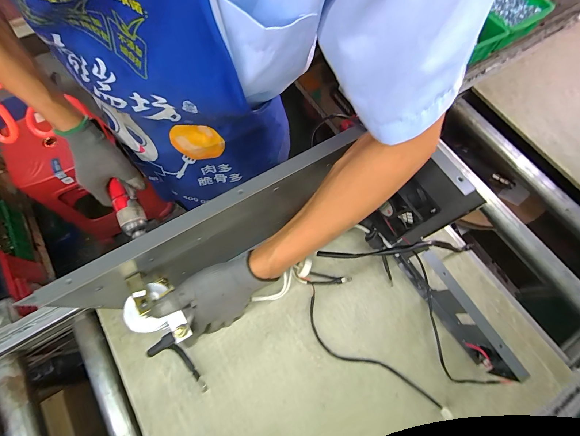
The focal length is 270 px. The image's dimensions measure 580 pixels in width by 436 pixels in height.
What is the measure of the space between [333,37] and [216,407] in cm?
56.1

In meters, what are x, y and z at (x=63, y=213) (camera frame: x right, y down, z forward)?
(-0.860, -0.016, 1.015)

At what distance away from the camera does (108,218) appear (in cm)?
115.6

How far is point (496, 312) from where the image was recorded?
1.809ft

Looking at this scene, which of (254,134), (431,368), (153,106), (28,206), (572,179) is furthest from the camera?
(28,206)

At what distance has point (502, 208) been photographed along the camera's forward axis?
2.163 feet

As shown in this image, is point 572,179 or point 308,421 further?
point 572,179

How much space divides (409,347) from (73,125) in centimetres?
69.2

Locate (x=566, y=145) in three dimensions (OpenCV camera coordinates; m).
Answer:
(0.719, -0.190, 0.696)

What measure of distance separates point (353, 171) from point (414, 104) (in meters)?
0.082

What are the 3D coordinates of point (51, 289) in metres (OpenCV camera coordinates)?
(-0.246, 0.073, 0.275)

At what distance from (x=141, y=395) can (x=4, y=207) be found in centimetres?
94.7

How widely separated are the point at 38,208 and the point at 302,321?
132.8 cm

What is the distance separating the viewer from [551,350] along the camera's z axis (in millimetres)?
520

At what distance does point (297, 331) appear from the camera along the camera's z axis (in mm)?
520

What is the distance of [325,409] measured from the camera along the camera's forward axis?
1.555 ft

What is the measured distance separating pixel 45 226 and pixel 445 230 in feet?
4.990

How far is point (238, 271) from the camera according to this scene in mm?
345

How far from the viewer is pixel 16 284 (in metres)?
0.778

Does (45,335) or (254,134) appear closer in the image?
(254,134)

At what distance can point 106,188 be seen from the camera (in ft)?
1.504

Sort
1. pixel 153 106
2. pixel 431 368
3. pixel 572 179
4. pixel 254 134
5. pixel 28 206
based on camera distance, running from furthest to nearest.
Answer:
pixel 28 206, pixel 572 179, pixel 431 368, pixel 254 134, pixel 153 106
